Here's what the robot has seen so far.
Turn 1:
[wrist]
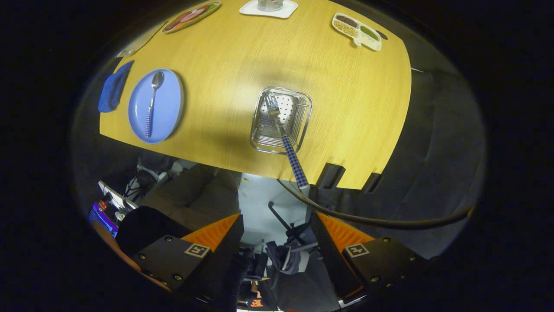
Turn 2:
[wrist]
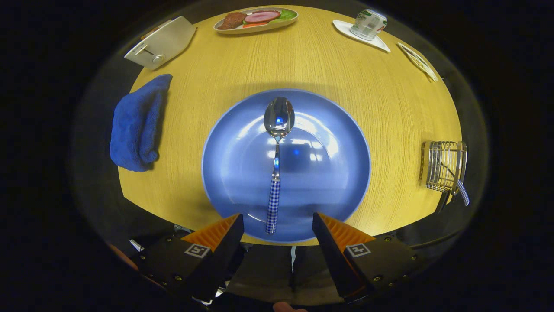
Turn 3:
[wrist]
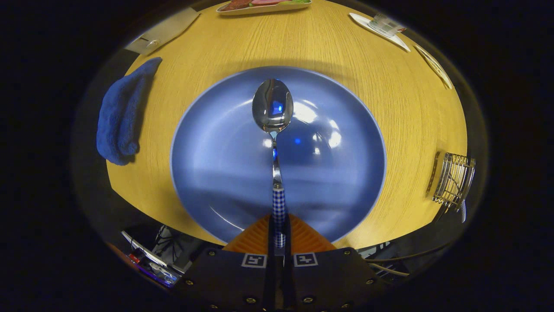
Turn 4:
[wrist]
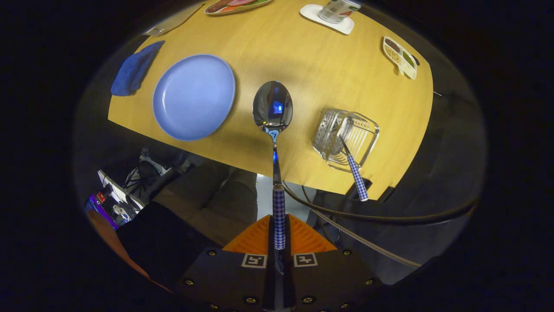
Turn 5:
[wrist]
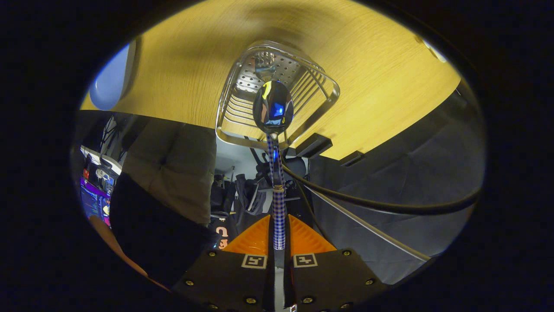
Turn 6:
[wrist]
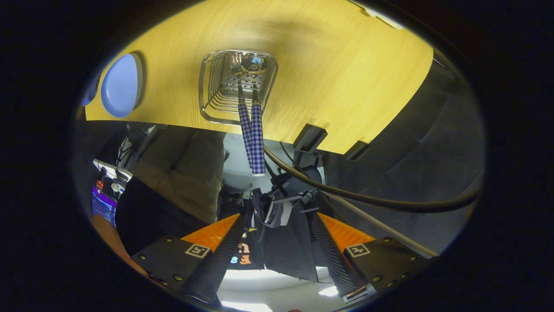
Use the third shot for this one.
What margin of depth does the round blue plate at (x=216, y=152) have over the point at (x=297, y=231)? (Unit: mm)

34

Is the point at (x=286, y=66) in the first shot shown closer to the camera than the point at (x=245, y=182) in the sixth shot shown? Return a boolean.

true

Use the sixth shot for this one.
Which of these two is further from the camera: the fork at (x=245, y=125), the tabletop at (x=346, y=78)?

tabletop

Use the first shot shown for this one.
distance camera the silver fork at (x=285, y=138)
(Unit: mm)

206

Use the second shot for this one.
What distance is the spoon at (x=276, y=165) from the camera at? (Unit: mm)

172

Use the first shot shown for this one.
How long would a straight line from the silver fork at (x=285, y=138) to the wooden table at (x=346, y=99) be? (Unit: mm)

196

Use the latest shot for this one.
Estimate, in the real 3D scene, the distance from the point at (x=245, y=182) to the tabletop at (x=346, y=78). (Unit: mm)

1721

